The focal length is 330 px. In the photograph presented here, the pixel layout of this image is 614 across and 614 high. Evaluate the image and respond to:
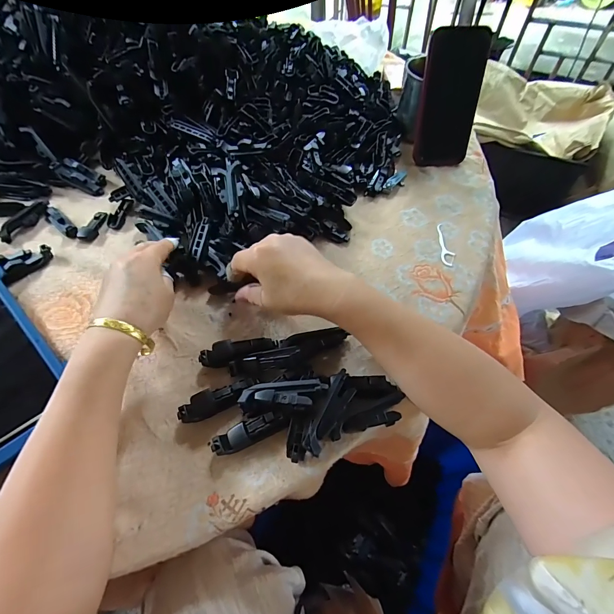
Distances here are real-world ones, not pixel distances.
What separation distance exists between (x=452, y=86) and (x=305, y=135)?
8.22 inches

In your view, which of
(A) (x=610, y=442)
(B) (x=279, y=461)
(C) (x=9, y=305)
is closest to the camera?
(B) (x=279, y=461)

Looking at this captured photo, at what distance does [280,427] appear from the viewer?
0.283 m

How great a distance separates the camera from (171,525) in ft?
0.855

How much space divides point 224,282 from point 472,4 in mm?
2437

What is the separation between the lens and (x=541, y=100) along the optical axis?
5.082 ft

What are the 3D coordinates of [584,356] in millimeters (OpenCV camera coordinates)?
(694, 123, 835)

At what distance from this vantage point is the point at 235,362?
0.314m

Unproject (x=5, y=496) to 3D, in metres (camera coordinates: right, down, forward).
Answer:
(-0.196, 0.123, 0.217)

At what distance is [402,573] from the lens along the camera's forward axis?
795mm

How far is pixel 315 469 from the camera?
28.2 cm

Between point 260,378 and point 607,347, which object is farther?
point 607,347

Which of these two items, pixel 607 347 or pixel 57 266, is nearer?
pixel 57 266

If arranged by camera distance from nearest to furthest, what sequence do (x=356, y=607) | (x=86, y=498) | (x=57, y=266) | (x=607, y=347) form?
(x=86, y=498), (x=57, y=266), (x=356, y=607), (x=607, y=347)

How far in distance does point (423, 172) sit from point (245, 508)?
19.09 inches

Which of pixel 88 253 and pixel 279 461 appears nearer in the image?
pixel 279 461

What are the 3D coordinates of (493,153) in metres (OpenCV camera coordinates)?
(0.753, -0.621, 1.350)

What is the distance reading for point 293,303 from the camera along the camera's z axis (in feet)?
0.936

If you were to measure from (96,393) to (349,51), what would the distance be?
2.136 feet

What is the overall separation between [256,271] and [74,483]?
201 millimetres

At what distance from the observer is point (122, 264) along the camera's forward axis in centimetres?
30.7

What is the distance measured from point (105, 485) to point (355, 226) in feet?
1.210

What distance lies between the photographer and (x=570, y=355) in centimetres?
86.8
